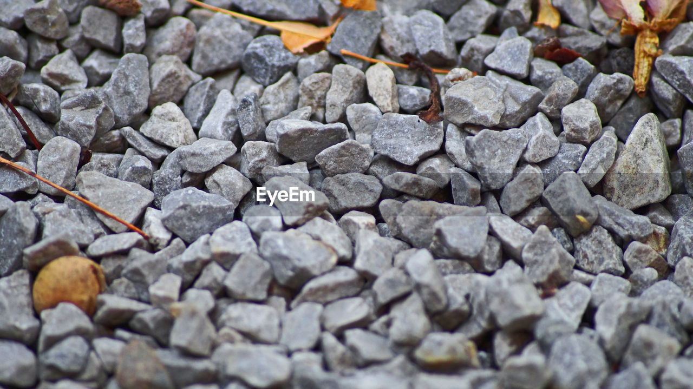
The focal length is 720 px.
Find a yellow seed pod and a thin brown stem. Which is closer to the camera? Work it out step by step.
Yellow seed pod: pixel (69, 284), depth ≈ 23.6 cm
Thin brown stem: pixel (386, 62), depth ≈ 32.0 cm
Compare the depths: 23.6 < 32.0
Closer to the camera: yellow seed pod
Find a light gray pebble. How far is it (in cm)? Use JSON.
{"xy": [296, 257], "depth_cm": 24.0}
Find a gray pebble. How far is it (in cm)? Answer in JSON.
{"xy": [640, 160], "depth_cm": 28.2}
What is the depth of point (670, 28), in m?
0.31
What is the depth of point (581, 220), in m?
0.26
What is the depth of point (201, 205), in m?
0.27
